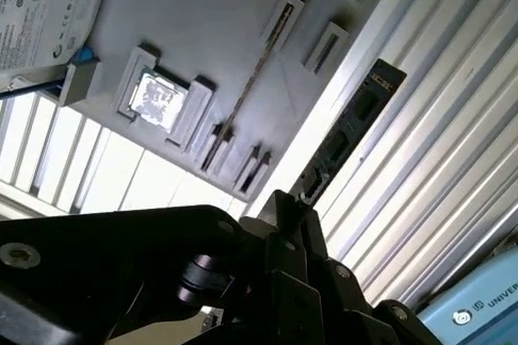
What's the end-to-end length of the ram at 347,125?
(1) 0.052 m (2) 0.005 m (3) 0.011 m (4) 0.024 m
(1) 0.052 m
